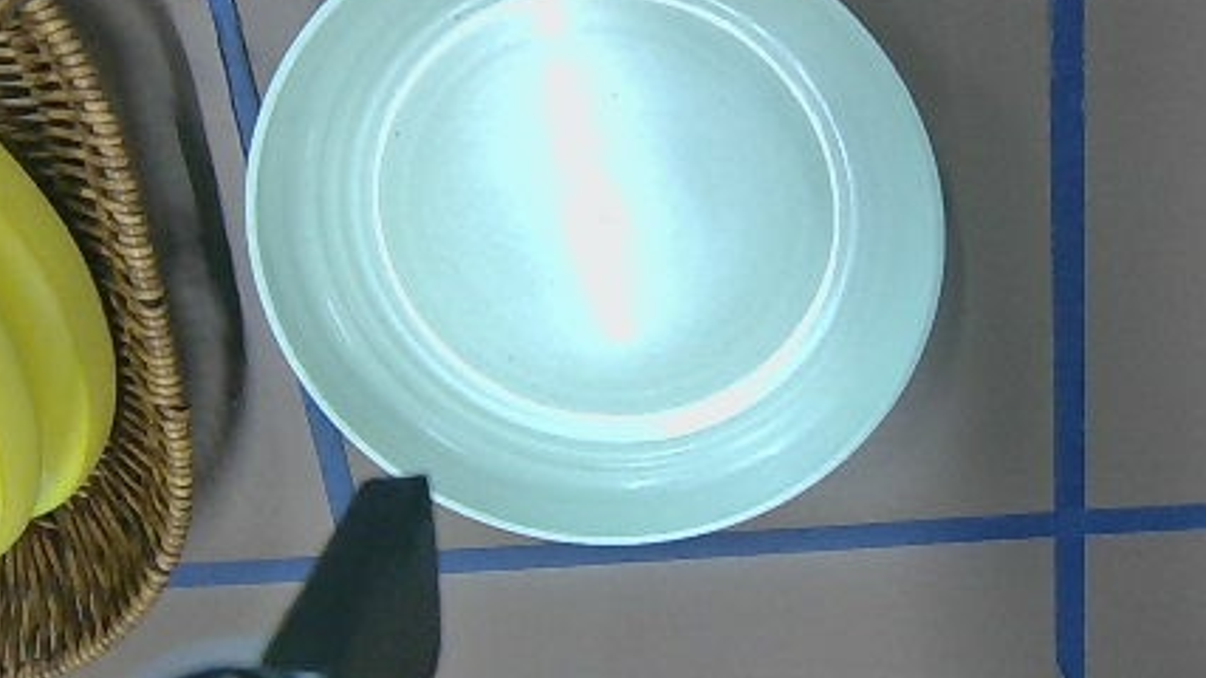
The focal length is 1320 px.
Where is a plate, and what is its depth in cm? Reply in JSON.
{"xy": [594, 210], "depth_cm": 38.9}
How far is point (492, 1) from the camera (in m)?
0.362
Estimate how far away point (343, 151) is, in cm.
38.0
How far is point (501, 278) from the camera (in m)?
0.398
